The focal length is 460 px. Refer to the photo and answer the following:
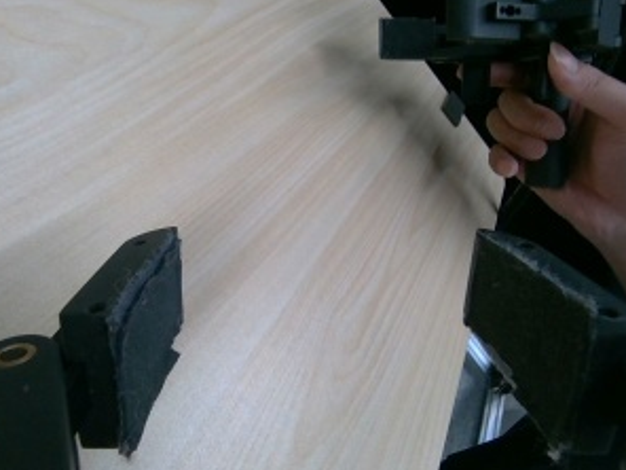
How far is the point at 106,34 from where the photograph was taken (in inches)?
7.10

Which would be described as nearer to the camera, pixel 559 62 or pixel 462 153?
pixel 559 62

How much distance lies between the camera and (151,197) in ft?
0.541

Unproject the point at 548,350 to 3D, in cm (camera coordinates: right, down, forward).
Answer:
(3.9, 1.9, 7.9)

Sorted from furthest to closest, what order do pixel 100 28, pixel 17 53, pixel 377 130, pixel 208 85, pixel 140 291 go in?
1. pixel 377 130
2. pixel 208 85
3. pixel 100 28
4. pixel 17 53
5. pixel 140 291

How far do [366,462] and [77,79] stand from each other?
18.4cm

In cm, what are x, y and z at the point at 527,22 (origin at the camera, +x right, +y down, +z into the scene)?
(10.7, -10.7, 23.5)

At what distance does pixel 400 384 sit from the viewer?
8.59 inches

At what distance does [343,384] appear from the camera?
19.3 centimetres

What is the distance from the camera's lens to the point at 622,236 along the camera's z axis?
0.987ft

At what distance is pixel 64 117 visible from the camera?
6.02 inches

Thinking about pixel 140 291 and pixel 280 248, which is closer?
pixel 140 291

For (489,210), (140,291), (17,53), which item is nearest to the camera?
(140,291)

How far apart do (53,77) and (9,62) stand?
0.046 ft

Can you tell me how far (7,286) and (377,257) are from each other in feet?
0.564

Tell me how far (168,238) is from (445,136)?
32.7 centimetres

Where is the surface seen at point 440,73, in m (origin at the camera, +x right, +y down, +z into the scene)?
(0.122, -0.156, 0.447)

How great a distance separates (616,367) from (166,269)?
78 millimetres

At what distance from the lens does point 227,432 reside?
149 millimetres

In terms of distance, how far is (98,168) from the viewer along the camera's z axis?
155 mm

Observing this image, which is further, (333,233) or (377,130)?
(377,130)

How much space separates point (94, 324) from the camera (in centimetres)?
6.6

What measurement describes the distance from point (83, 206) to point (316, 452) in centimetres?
12.0
